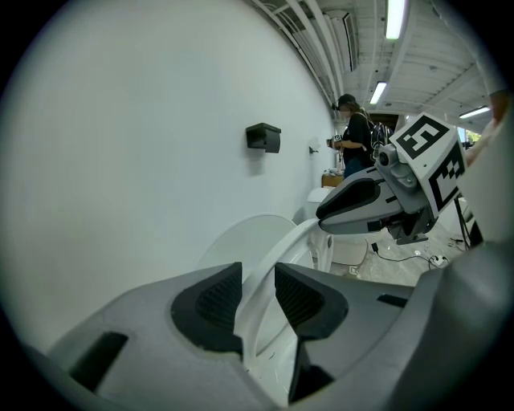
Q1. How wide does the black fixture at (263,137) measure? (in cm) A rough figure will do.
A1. 12

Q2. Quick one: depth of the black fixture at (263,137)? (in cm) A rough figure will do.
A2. 50

